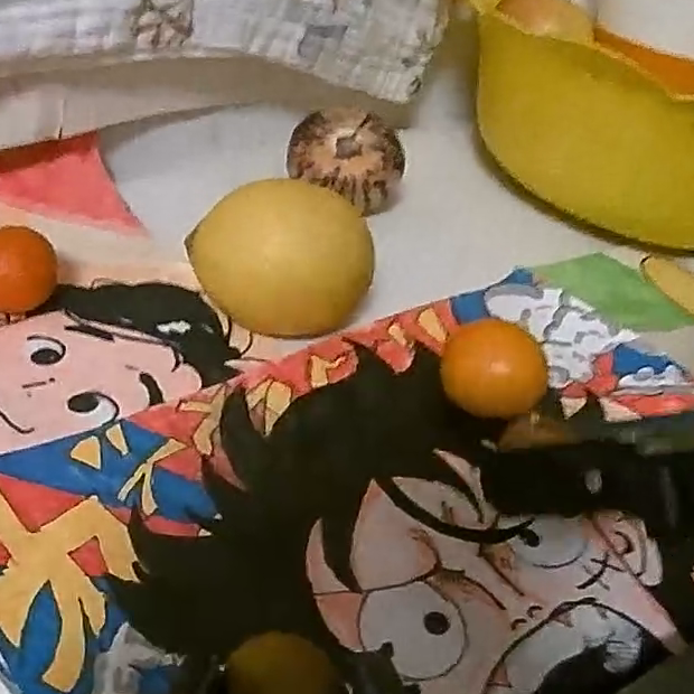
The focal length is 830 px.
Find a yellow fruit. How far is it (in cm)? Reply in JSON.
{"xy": [280, 254], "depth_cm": 26.5}
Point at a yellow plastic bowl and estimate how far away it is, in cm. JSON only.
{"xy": [647, 163], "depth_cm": 33.5}
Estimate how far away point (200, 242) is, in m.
0.271
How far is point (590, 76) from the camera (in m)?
0.314
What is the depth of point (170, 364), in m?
0.274
